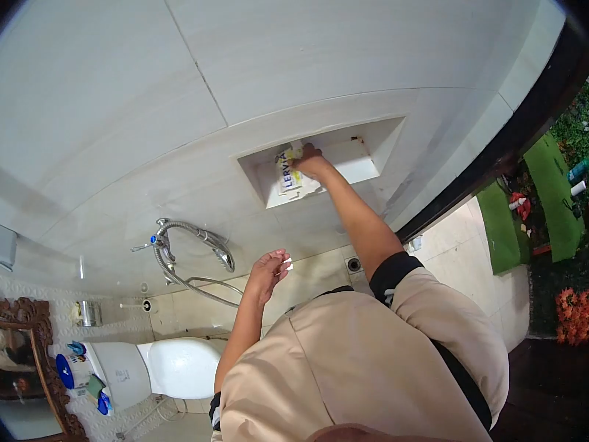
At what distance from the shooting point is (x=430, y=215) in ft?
2.645

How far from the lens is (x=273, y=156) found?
1.785 feet

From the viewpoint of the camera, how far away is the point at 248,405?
0.203 metres

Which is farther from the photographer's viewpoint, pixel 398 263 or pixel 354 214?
pixel 354 214

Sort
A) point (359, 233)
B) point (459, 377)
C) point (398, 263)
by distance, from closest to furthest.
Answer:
1. point (459, 377)
2. point (398, 263)
3. point (359, 233)

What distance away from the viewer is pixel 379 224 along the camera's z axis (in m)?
0.385

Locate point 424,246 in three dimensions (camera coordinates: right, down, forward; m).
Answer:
(0.864, 0.166, 1.316)

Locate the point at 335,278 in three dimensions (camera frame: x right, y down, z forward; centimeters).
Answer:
(26.8, 37.2, 141.9)

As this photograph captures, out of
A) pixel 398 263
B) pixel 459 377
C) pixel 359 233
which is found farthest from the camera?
pixel 359 233

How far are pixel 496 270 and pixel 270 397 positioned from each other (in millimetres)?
1916

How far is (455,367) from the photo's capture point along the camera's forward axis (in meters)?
0.124

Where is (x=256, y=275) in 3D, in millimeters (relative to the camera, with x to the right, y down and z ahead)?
(-75, 106, 431)

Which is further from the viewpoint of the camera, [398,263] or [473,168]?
[473,168]

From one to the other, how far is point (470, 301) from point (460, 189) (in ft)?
1.794

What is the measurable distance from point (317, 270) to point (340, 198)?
1.071m

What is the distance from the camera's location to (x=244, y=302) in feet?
1.354

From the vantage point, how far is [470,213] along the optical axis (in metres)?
1.350

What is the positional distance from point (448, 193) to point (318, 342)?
670 millimetres

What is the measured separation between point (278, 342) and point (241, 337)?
0.143 metres

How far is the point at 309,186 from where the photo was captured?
50.7 centimetres

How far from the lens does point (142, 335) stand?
1280mm

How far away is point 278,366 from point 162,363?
1133 millimetres

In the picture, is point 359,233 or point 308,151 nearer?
point 359,233
